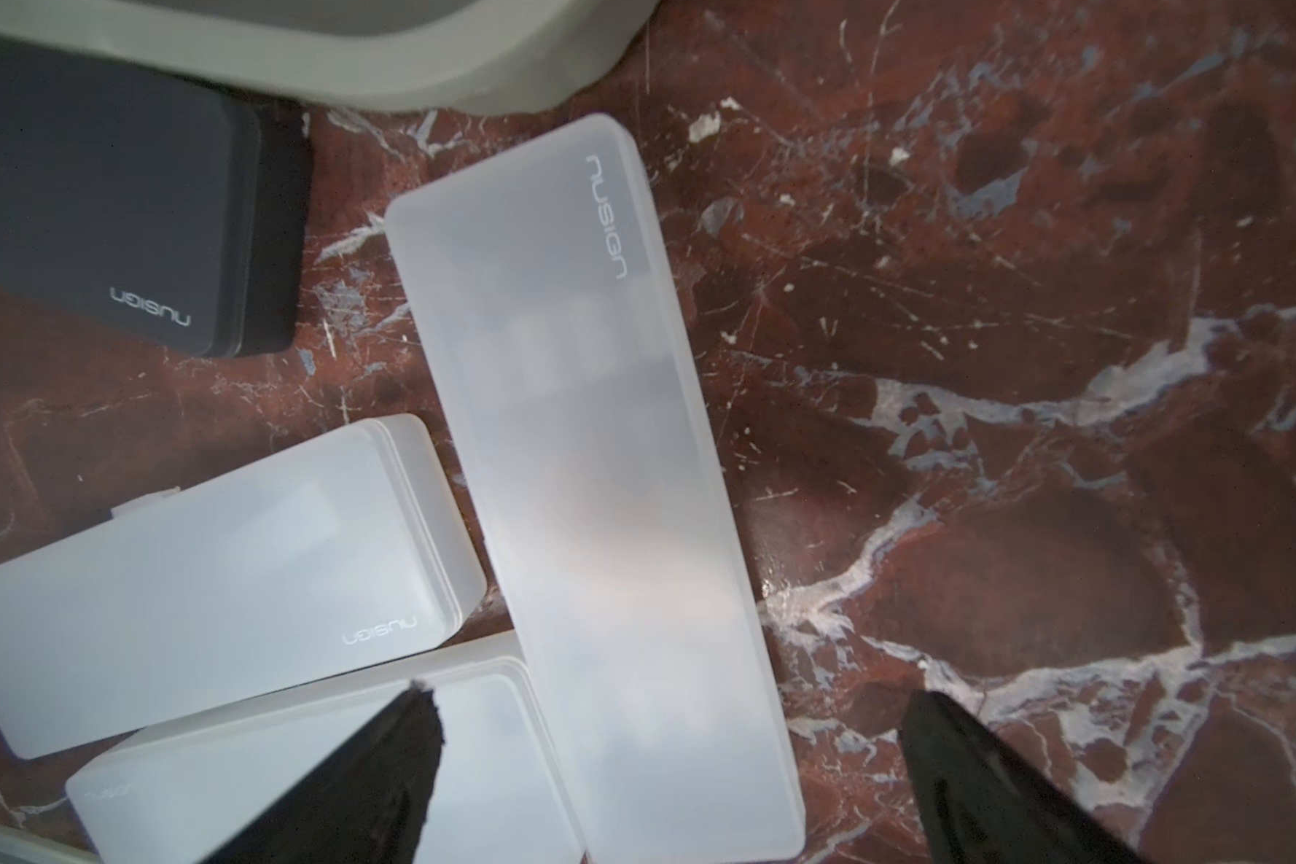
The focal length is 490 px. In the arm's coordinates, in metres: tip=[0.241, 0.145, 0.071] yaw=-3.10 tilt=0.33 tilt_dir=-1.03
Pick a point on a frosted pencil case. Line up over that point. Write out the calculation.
Frosted pencil case: at (592, 480)
Going straight down, the gripper lands at: (698, 594)
Gap right in the picture ≈ -0.030 m
Gap up in the picture ≈ 0.029 m
Picture right, in the arm's axes = (cos(yaw), sin(yaw)) = (cos(-3.10), sin(-3.10)) = (-0.999, -0.042)
Picture up, in the arm's axes = (-sin(yaw), cos(yaw)) = (0.042, -0.999)
Move = gap right * picture right + gap up * picture up = -0.030 * (-0.999, -0.042) + 0.029 * (0.042, -0.999) = (0.031, -0.028) m
Target = tip + move = (0.241, 0.145) + (0.031, -0.028) = (0.272, 0.117) m
Length of the move = sqrt(0.031^2 + (-0.028)^2) = 0.042 m
Already lined up (within 0.02 m)? 0.042 >= 0.02, so no
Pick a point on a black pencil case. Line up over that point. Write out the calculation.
Black pencil case: at (99, 203)
Going straight down, the gripper lands at: (698, 594)
Gap right in the picture ≈ -0.172 m
Gap up in the picture ≈ 0.100 m
Picture right, in the arm's axes = (cos(yaw), sin(yaw)) = (cos(-3.10), sin(-3.10)) = (-0.999, -0.042)
Picture up, in the arm's axes = (-sin(yaw), cos(yaw)) = (0.042, -0.999)
Move = gap right * picture right + gap up * picture up = -0.172 * (-0.999, -0.042) + 0.100 * (0.042, -0.999) = (0.176, -0.093) m
Target = tip + move = (0.241, 0.145) + (0.176, -0.093) = (0.417, 0.052) m
Length of the move = sqrt(0.176^2 + (-0.093)^2) = 0.199 m
Already lined up (within 0.02 m)? 0.199 >= 0.02, so no
